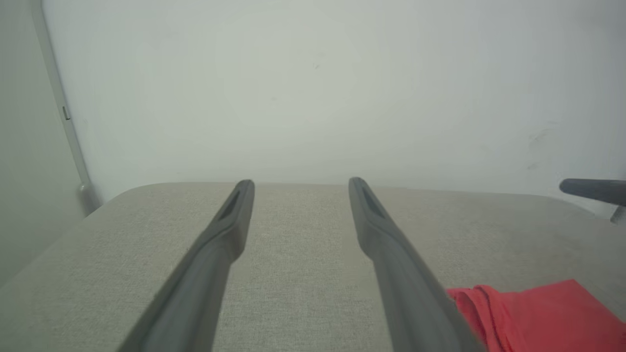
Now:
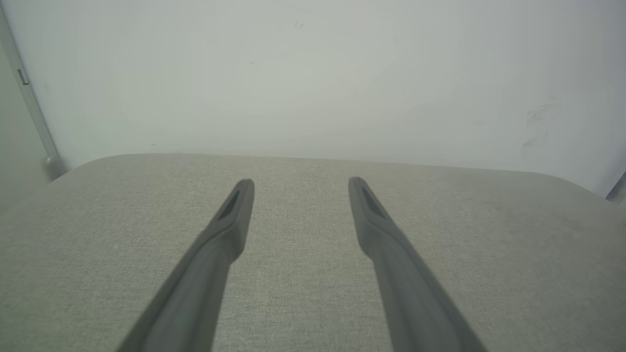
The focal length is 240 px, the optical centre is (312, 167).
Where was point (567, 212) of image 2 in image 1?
[568, 233]
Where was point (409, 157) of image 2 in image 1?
[417, 182]
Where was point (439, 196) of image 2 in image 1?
[448, 219]
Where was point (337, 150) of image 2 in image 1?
[349, 176]
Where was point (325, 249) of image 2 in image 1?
[350, 268]
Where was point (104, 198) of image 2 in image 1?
[152, 224]
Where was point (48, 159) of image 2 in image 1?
[82, 187]
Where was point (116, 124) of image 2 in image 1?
[147, 154]
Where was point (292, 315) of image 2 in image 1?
[328, 325]
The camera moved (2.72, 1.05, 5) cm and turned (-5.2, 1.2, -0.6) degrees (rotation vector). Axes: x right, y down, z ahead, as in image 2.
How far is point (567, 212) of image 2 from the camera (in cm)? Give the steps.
Match in image 1: (568, 233)
Lens distortion: too large to triangulate
Estimated depth: about 38.9 cm
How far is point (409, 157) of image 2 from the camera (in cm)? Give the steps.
Match in image 1: (417, 182)
Lens distortion: small
With the camera's turn undone = (417, 182) rotated by (5.2, -1.2, 0.6) degrees = (411, 161)
Parallax in y = 161 - 157 = 4 px, too small to triangulate
Estimated depth: about 71.8 cm
